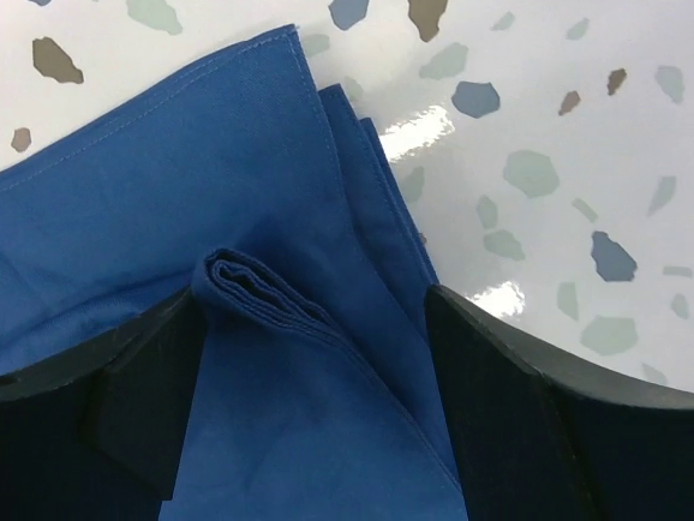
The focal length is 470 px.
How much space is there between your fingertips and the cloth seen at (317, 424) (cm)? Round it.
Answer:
5 centimetres away.
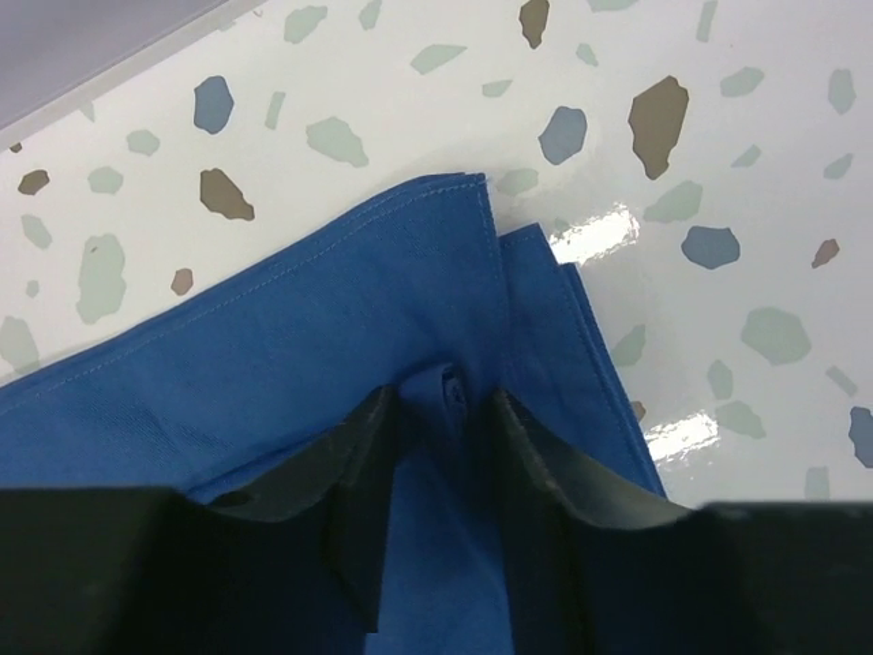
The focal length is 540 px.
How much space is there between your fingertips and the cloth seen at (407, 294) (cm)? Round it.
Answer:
3 centimetres away.
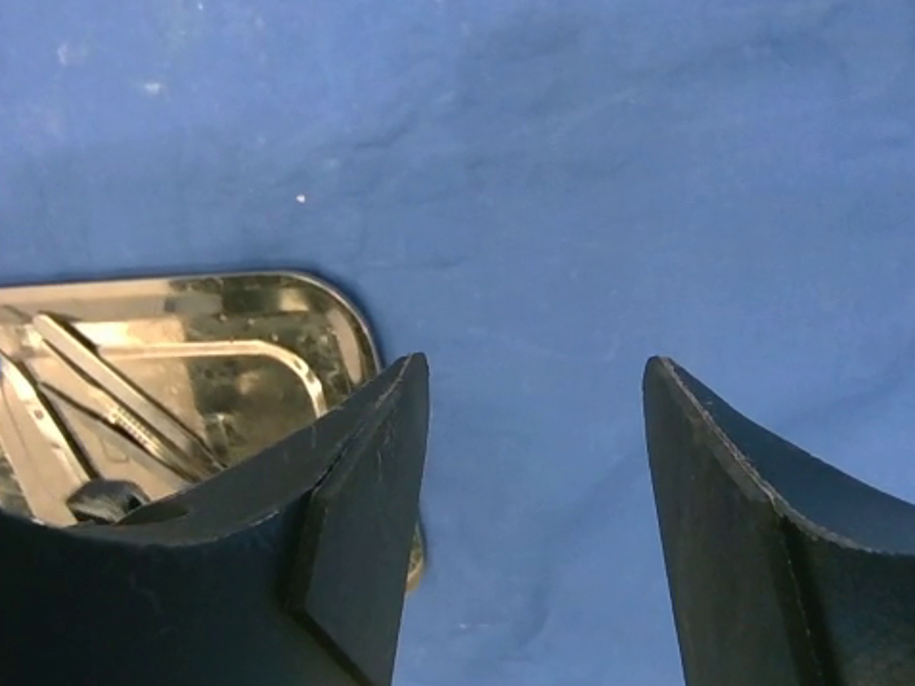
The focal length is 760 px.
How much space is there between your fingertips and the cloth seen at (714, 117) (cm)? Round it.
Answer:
13 centimetres away.
